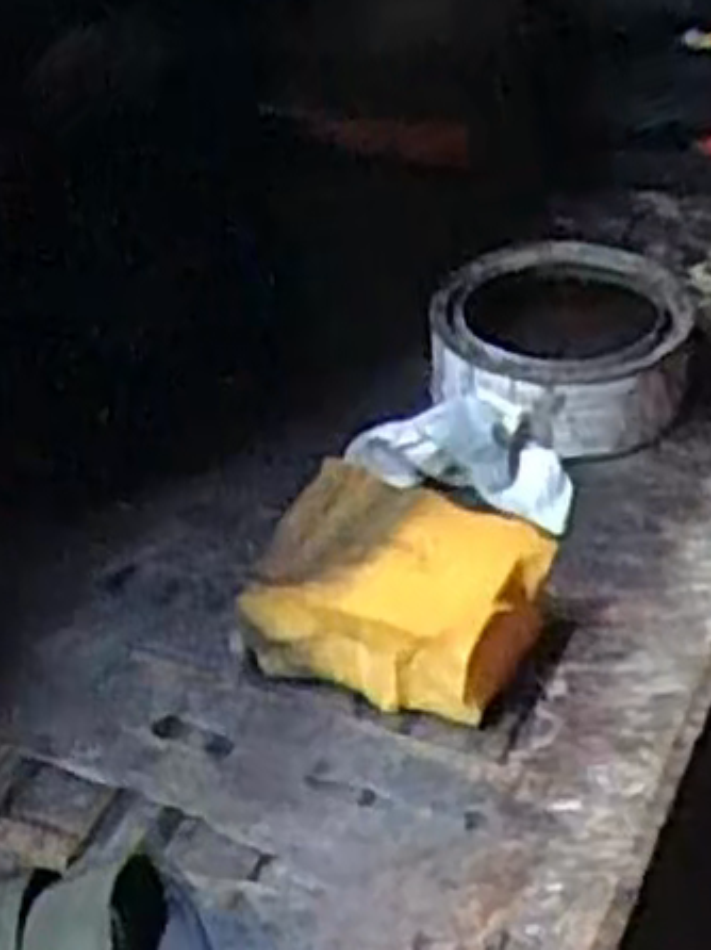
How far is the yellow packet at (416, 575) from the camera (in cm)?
54.3
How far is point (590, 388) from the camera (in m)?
0.625
